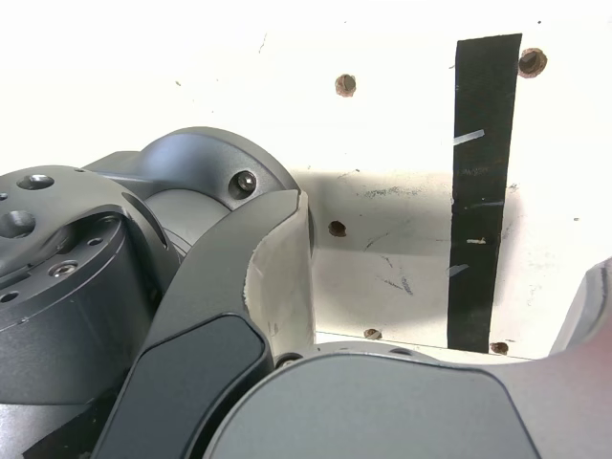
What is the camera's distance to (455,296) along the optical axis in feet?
0.60

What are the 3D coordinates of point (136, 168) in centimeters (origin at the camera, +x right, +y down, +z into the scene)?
(-8.1, -3.0, 18.1)

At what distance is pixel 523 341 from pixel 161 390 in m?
0.18

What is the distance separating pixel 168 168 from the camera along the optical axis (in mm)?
172

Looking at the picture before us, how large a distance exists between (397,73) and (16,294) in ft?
0.46

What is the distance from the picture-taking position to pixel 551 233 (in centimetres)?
15.4

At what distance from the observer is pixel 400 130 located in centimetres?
15.2

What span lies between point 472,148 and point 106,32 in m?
0.17

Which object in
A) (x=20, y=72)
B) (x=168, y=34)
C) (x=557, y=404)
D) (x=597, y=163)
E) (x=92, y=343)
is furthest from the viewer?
(x=20, y=72)

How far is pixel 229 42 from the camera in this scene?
0.15 metres

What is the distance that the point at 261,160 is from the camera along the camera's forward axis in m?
0.17

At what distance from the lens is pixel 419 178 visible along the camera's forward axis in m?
0.16

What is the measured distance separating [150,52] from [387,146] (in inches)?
4.53

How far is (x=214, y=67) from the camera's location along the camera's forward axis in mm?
163

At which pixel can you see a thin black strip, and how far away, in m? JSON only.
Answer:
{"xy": [482, 190], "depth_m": 0.154}

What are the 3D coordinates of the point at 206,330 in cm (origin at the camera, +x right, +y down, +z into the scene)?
(-1.9, 1.9, 7.1)

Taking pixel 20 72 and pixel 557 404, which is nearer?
pixel 557 404

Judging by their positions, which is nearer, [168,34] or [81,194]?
[81,194]
